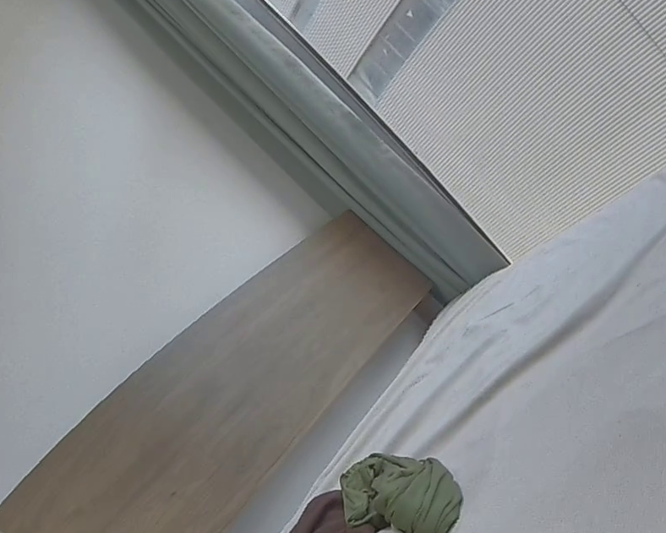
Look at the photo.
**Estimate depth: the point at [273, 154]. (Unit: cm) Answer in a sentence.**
In this image, the depth of the point at [273, 154] is roughly 160 cm.

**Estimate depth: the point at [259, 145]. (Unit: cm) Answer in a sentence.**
In this image, the depth of the point at [259, 145] is roughly 162 cm.

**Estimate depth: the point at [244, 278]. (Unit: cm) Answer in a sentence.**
In this image, the depth of the point at [244, 278] is roughly 132 cm.

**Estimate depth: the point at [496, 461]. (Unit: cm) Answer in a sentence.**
In this image, the depth of the point at [496, 461] is roughly 43 cm.

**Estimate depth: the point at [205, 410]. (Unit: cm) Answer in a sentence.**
In this image, the depth of the point at [205, 410] is roughly 102 cm.

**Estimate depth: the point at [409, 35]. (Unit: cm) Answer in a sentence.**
In this image, the depth of the point at [409, 35] is roughly 128 cm.

